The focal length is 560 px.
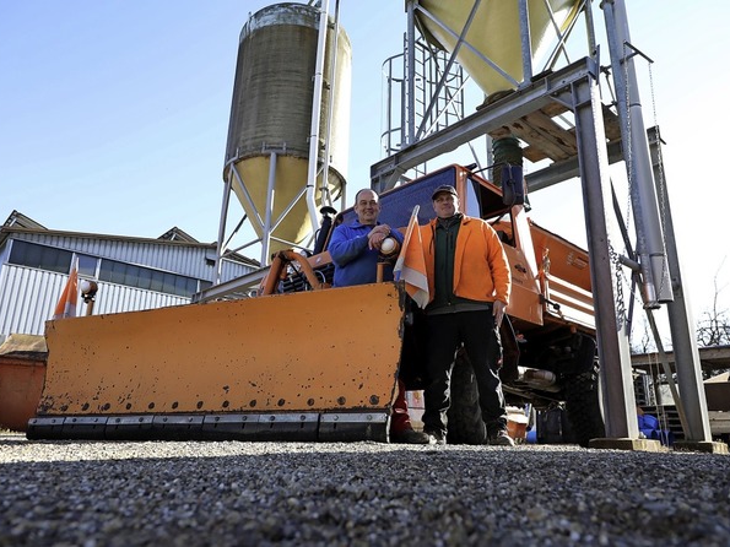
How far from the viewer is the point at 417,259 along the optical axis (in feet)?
12.3

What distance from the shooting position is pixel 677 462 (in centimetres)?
250

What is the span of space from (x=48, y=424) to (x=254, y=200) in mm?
8321

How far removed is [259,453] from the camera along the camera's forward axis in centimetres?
258

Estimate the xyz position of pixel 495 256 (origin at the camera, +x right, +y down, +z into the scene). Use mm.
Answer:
(913, -116, 3926)

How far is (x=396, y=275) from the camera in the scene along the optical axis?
12.1 ft

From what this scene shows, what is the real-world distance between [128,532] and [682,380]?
5.71 meters

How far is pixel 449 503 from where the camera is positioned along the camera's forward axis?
138 cm

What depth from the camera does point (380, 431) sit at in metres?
3.11

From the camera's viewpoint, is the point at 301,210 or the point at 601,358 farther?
the point at 301,210

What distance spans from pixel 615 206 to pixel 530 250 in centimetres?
142

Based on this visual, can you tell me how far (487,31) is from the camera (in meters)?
7.39

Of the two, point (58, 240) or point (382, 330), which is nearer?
point (382, 330)

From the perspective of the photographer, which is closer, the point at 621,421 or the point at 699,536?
the point at 699,536

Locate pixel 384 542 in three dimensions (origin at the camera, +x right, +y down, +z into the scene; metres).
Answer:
(0.04, 0.53, 1.11)

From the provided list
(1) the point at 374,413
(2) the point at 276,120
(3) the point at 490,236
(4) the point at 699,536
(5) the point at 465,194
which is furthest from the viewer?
(2) the point at 276,120

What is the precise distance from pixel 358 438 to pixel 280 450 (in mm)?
568

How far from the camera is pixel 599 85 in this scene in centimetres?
523

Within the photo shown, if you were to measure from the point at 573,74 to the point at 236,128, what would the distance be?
26.9 ft

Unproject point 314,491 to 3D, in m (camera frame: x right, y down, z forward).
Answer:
(-0.14, 0.60, 1.53)

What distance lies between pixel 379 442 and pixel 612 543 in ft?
6.79

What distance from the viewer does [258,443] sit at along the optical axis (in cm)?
326

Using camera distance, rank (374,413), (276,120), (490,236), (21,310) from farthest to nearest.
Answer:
1. (21,310)
2. (276,120)
3. (490,236)
4. (374,413)
